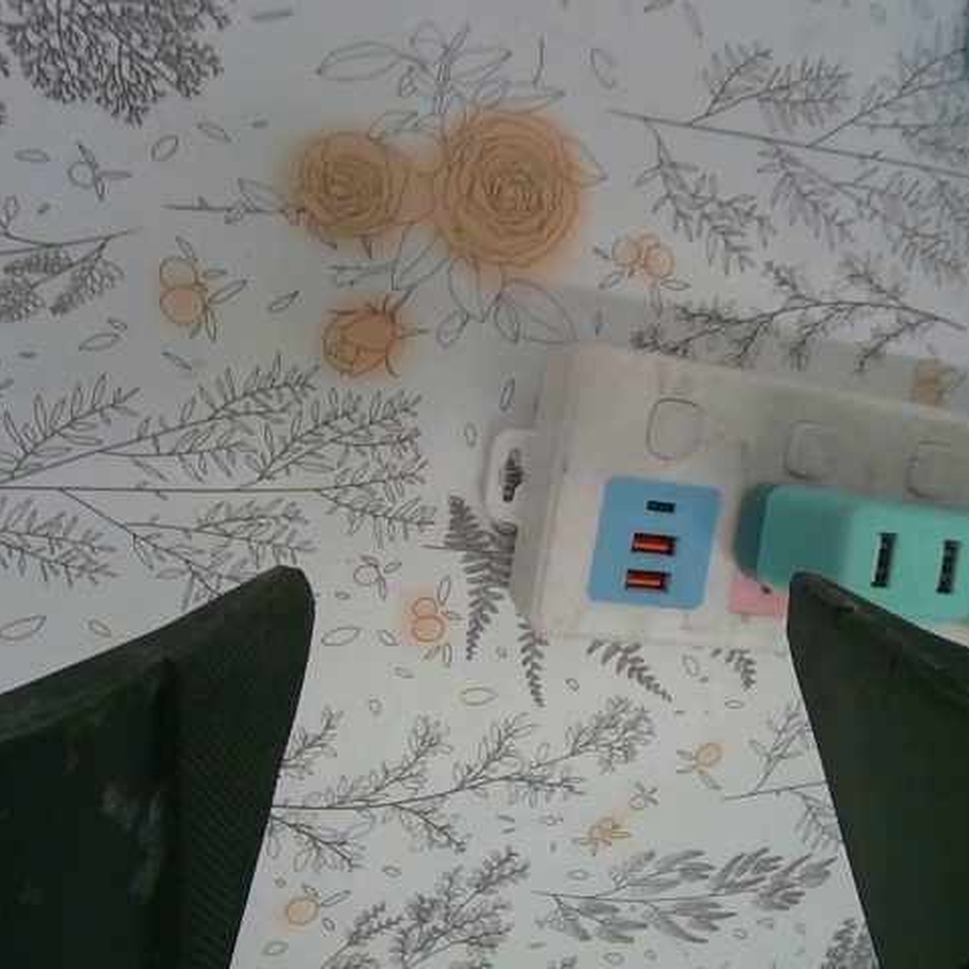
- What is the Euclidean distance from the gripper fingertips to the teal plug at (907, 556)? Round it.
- 3 inches in a straight line.
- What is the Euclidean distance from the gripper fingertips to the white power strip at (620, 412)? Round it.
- 3 inches in a straight line.
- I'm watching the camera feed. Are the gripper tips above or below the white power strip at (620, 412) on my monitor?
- The gripper tips appear below the white power strip at (620, 412) in the picture.
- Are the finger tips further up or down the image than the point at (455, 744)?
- In the image, the finger tips appear further up.
